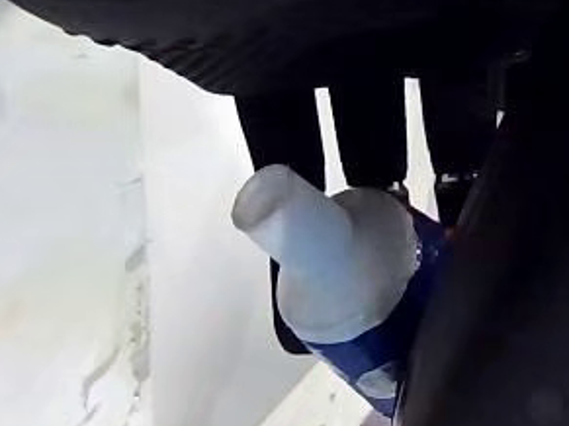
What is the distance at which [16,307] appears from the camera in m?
0.254

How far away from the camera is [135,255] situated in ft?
0.981

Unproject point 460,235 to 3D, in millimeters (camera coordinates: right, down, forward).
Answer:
(23, 3, 77)

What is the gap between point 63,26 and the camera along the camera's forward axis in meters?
0.081

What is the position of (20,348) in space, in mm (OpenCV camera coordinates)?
(-100, 54, 262)

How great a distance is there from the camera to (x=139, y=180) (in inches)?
11.26

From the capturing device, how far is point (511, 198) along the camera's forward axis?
61mm

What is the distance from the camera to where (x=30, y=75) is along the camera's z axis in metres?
0.229

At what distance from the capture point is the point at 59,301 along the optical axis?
27.0cm

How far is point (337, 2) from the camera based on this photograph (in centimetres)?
6.3

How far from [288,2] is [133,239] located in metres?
0.241

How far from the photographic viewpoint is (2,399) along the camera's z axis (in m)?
0.261

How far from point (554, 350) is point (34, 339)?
24.2 centimetres

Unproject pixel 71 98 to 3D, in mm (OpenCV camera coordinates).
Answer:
(-75, -41, 246)
